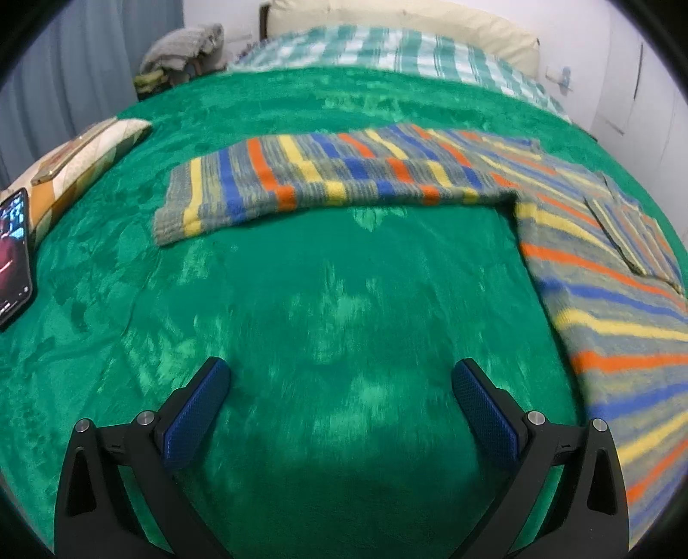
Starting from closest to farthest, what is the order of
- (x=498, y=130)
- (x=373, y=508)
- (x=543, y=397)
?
(x=373, y=508), (x=543, y=397), (x=498, y=130)

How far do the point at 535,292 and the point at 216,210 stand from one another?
0.189 m

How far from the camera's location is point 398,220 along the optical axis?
14.4 centimetres

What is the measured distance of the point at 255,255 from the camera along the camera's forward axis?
5.02 inches

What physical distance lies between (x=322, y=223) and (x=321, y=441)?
10.7cm

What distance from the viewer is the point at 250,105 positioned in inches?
11.17

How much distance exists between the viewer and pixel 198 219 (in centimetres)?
13.5

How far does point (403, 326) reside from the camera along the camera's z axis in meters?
0.107

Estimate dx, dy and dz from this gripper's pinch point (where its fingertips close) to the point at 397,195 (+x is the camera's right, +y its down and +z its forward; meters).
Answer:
(0.033, -0.086, 0.013)

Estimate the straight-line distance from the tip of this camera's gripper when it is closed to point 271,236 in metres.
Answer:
0.070

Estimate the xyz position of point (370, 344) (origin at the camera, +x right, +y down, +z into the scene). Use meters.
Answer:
(0.012, 0.023, 0.102)

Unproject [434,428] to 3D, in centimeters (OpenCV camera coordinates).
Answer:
(3.4, 5.2, 8.2)

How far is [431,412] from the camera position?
0.085m

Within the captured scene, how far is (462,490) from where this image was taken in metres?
0.066

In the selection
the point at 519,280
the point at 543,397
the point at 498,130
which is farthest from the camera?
the point at 498,130

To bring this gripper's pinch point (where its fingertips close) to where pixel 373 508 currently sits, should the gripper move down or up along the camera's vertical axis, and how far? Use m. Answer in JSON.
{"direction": "down", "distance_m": 0.040}

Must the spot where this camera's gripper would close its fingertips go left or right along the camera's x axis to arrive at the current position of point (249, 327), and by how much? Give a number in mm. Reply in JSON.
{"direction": "left", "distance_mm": 38}

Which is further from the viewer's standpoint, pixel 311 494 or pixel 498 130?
pixel 498 130

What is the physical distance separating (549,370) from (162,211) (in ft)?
0.795

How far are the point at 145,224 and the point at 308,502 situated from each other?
18.8 cm

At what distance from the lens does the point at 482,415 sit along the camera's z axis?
0.233ft

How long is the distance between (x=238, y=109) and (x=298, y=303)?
316mm

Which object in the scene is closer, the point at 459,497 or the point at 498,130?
the point at 459,497

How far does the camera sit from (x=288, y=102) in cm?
28.4

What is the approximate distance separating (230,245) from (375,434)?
0.113 metres

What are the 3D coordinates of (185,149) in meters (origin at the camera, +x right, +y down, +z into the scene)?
(-0.161, -0.139, 0.213)

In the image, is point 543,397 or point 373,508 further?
point 543,397
